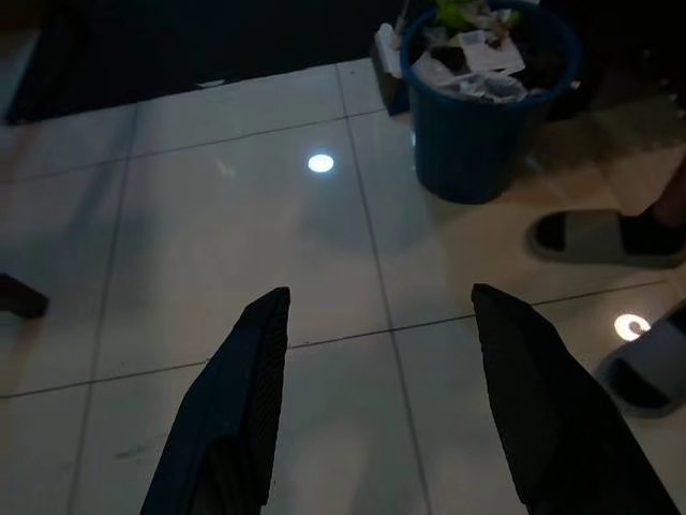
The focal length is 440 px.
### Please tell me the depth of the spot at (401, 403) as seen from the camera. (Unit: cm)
71.8 cm.

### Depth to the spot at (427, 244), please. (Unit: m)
0.875 m.

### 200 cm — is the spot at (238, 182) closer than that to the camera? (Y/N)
Y.

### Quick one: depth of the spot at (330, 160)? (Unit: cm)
102.1 cm.

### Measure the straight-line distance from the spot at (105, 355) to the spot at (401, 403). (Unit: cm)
58.2 cm.

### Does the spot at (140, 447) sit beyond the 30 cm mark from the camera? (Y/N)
Y.

